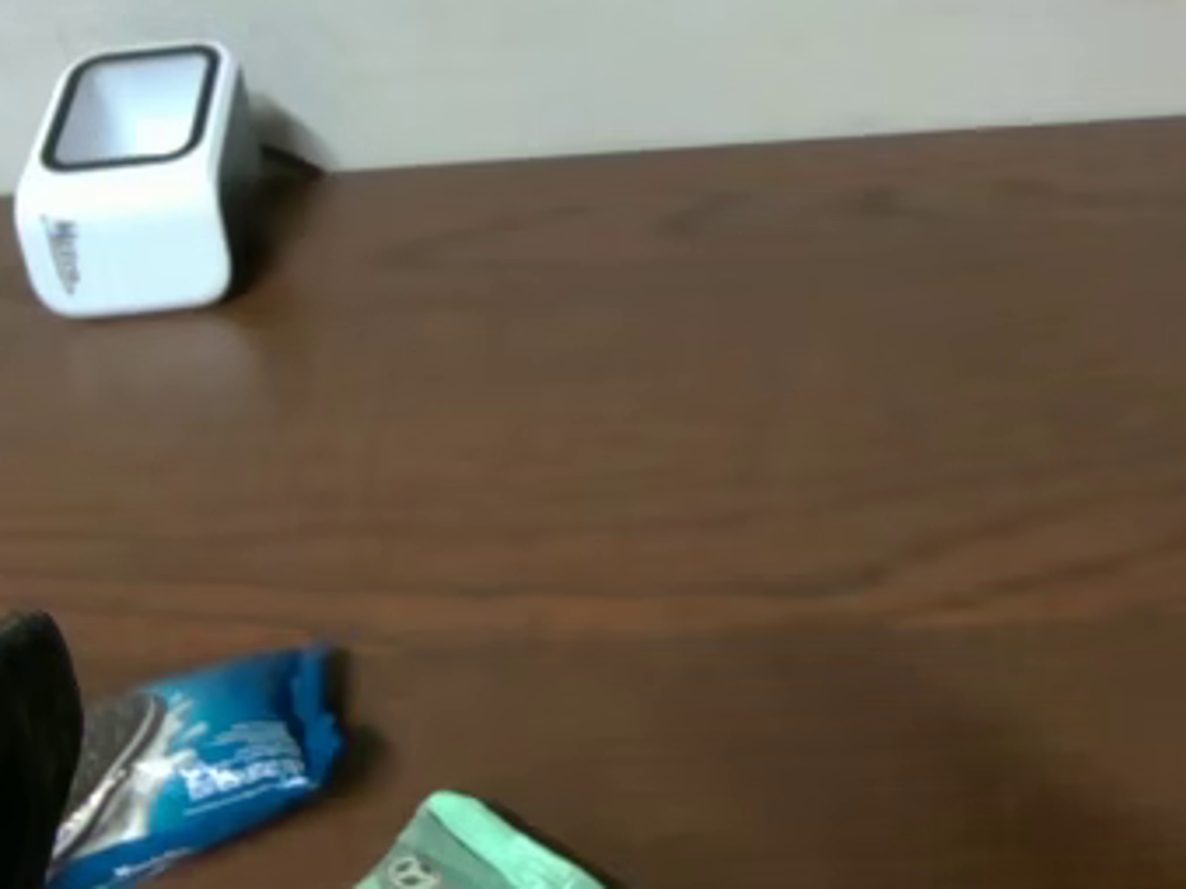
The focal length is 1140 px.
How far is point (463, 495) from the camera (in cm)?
38.4
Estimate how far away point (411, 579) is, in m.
0.35
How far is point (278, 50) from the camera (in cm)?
59.8
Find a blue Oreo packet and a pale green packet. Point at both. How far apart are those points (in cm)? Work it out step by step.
Blue Oreo packet: pixel (208, 747), depth ~ 26.6 cm
Pale green packet: pixel (474, 883), depth ~ 24.5 cm
Gap in the image plane ~ 6.9 cm
Depth gap = 26.6 - 24.5 = 2.1 cm
Distance = sqrt(gap in the image plane**2 + depth gap**2) = sqrt(6.9**2 + 2.1**2) = 7.2 cm
